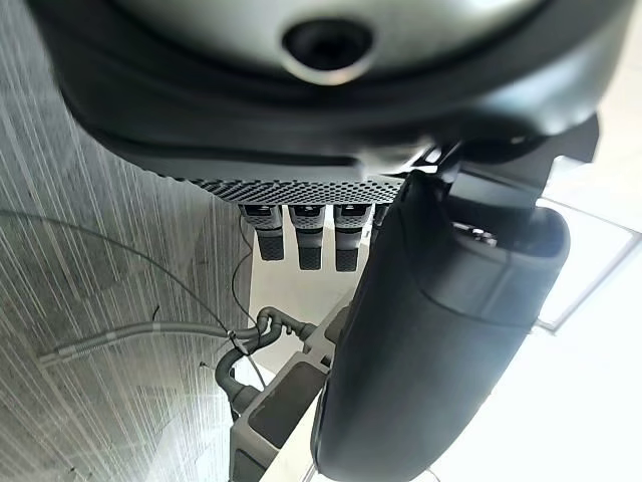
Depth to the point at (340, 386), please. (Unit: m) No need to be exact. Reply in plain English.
Around 0.08 m.

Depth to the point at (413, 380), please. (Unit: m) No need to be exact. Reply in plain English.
Around 0.07 m.

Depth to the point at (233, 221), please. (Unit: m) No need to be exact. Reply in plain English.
Around 1.07 m.

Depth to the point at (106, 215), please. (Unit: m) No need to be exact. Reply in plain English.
Around 0.69 m.

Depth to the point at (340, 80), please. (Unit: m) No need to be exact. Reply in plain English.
Around 0.05 m.

